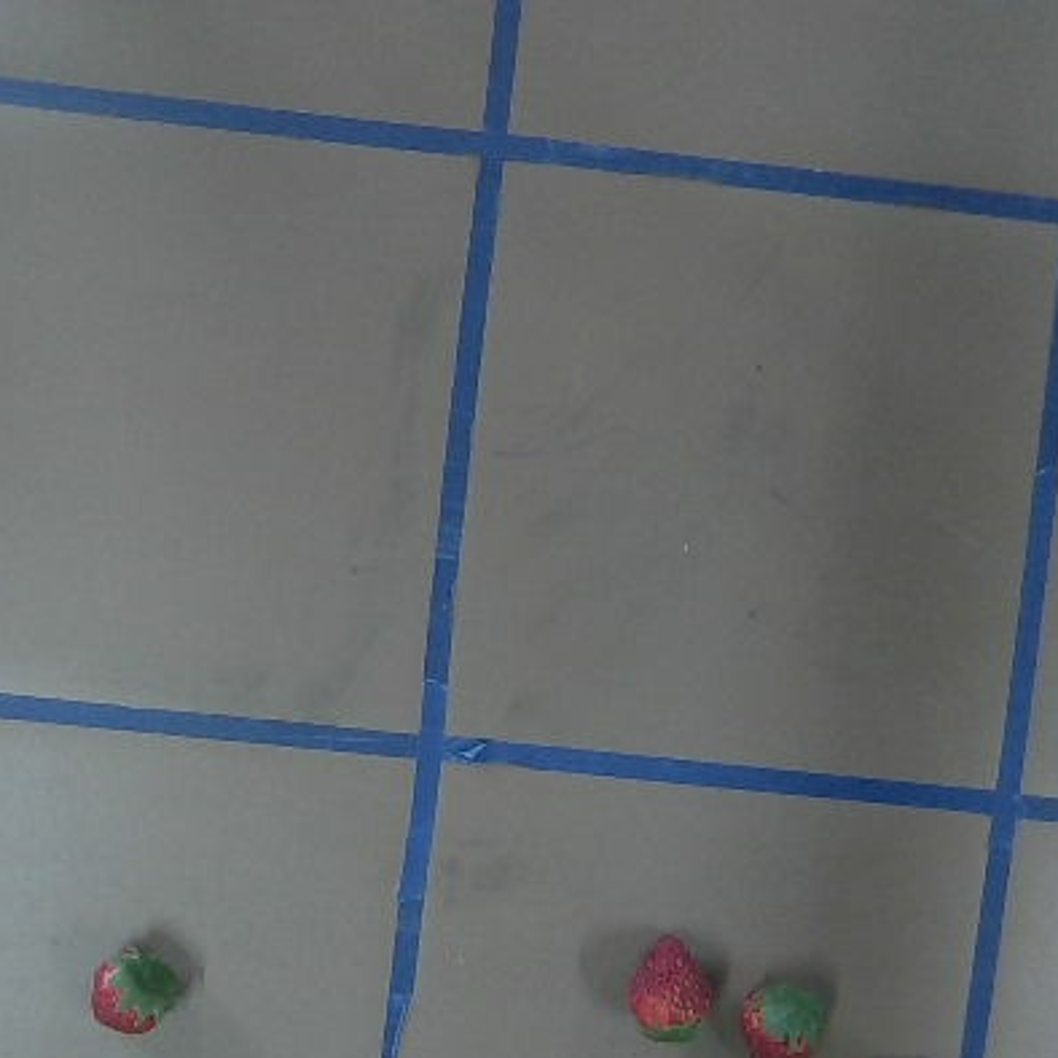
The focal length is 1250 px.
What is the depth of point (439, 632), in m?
0.498
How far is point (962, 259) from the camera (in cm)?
49.5
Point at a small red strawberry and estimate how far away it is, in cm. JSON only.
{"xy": [667, 992], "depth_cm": 48.2}
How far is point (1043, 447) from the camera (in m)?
0.501
